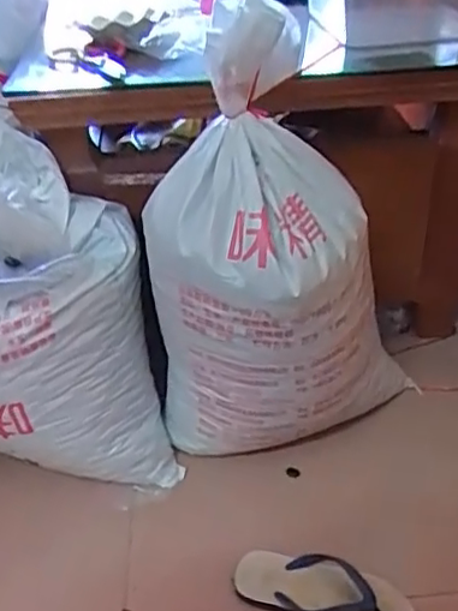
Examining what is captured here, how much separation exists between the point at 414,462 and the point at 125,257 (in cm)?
53.6

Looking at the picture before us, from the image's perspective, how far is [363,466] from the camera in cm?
107.0

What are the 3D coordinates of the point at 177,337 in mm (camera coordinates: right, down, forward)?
(-72, 46, 990)

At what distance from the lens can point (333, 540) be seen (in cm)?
96.9

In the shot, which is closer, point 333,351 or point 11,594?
point 333,351

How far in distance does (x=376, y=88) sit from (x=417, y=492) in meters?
0.578

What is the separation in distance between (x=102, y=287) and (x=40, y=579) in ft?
1.529

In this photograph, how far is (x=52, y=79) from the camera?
1070 millimetres

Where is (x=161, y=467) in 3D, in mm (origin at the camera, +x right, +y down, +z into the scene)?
(-104, 250, 1080)

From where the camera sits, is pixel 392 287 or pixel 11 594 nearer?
pixel 11 594

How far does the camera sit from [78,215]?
3.369 ft

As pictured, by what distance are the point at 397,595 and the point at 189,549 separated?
29.5cm

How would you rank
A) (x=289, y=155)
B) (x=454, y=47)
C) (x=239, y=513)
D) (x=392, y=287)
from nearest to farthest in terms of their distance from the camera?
(x=289, y=155) < (x=239, y=513) < (x=454, y=47) < (x=392, y=287)

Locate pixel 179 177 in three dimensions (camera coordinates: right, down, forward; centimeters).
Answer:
(-6.2, -16.1, 90.0)

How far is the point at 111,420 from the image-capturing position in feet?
3.388

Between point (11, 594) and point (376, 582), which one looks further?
point (11, 594)

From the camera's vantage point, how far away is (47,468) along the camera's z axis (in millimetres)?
1085

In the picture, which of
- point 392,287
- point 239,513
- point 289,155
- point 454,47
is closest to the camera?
point 289,155

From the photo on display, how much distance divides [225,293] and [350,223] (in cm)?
18.1

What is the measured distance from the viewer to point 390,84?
95.6cm

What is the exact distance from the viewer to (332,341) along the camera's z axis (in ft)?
3.116

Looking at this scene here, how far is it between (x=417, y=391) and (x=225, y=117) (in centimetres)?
58.9

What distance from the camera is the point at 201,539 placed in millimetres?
1005
